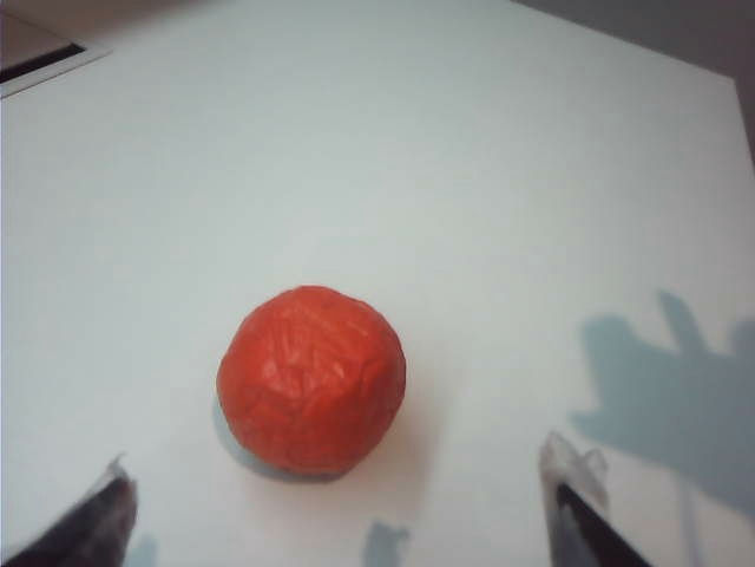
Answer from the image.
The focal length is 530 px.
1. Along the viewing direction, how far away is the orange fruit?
7.2 in from the camera.
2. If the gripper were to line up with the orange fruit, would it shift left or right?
Left, I think.
